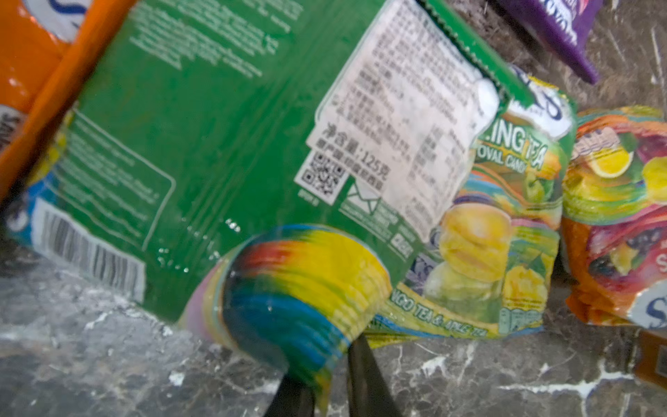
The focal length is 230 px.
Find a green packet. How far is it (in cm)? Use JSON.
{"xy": [251, 172], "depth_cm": 6.0}
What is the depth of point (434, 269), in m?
0.098
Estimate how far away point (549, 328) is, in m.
0.173
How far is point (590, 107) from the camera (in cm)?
18.0
